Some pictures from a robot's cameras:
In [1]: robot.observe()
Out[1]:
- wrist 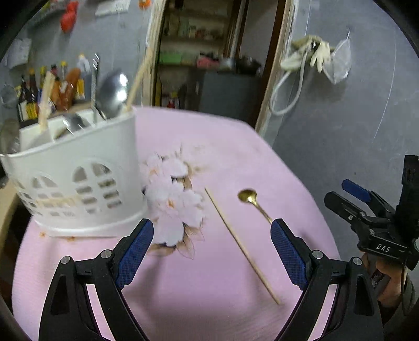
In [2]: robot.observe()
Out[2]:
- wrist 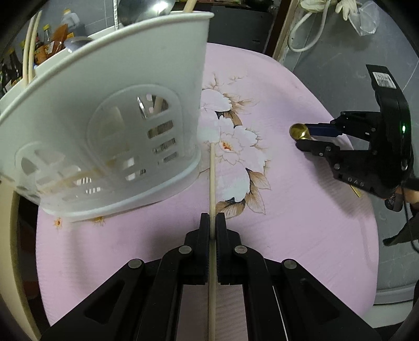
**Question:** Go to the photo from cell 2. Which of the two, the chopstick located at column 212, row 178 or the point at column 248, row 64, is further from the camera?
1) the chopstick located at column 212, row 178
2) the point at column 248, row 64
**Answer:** 2) the point at column 248, row 64

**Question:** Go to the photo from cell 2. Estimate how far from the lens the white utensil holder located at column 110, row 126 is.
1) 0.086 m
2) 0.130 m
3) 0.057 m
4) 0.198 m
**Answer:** 3) 0.057 m

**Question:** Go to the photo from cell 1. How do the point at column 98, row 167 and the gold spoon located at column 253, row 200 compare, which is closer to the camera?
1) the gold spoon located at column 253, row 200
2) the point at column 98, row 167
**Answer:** 2) the point at column 98, row 167

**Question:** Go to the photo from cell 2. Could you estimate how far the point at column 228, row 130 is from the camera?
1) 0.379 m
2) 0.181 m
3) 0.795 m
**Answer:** 2) 0.181 m

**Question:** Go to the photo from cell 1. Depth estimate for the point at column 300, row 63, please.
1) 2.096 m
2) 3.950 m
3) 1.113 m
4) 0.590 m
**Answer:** 4) 0.590 m

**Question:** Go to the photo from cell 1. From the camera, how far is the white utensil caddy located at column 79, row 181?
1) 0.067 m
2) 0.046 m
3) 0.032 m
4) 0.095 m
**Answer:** 4) 0.095 m

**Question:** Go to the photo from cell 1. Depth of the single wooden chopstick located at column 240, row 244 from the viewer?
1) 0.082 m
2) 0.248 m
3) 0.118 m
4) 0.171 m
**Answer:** 4) 0.171 m

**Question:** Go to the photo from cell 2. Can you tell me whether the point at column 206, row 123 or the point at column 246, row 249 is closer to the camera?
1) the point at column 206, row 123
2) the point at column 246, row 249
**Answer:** 2) the point at column 246, row 249

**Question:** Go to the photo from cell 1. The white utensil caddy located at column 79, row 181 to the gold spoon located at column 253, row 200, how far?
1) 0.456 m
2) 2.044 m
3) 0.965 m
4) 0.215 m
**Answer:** 4) 0.215 m

